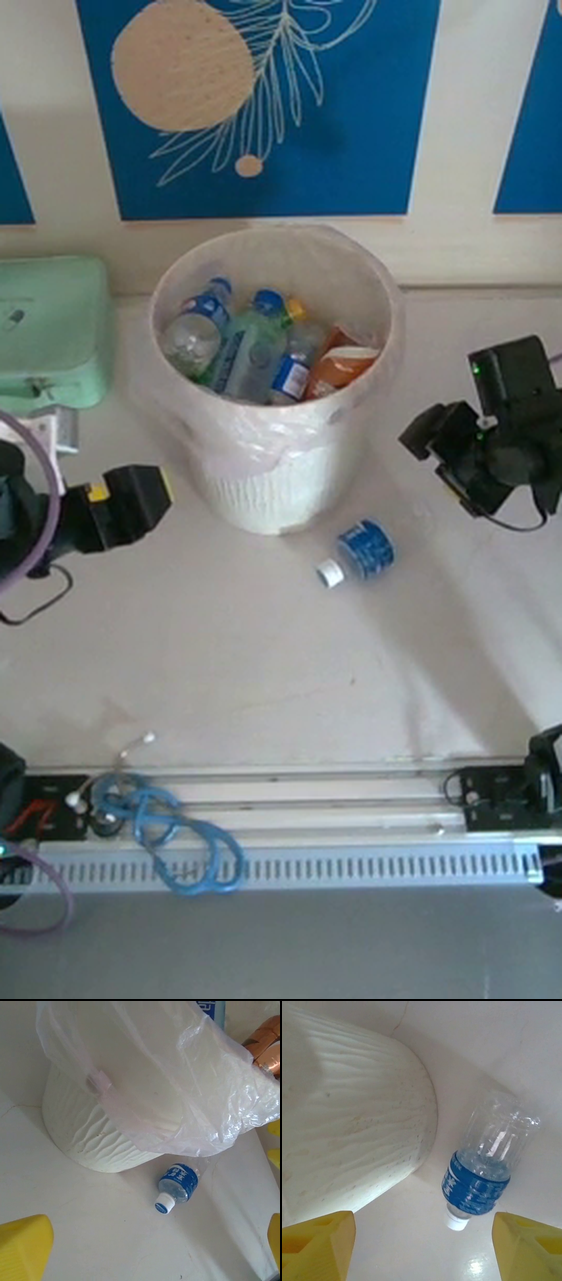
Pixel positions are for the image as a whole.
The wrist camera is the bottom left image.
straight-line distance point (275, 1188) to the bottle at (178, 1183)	17.7in.
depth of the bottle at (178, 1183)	15.6in.
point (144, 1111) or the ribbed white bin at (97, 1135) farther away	The ribbed white bin at (97, 1135).
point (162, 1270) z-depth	15.0in.
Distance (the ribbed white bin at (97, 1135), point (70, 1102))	2.0in.
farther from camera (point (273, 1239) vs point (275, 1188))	Point (275, 1188).
